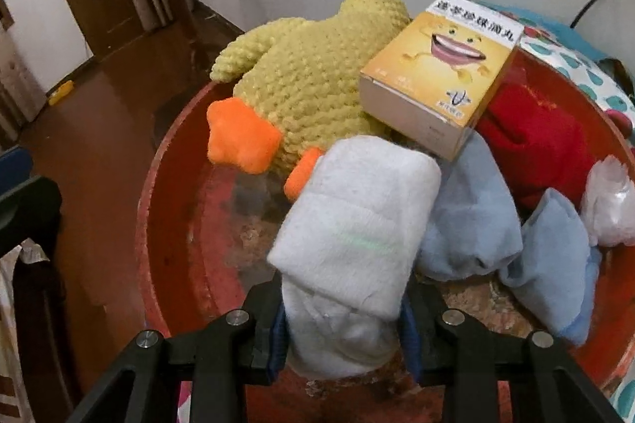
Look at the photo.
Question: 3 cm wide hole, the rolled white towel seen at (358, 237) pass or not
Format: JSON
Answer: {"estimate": false}

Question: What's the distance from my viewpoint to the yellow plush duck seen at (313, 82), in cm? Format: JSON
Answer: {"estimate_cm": 14.8}

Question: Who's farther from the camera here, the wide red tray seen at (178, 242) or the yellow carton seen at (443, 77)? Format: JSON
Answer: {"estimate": "wide red tray"}

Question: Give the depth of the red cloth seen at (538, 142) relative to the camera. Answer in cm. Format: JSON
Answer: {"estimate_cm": 13.5}

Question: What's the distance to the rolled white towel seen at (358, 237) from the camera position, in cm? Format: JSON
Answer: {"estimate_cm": 8.3}

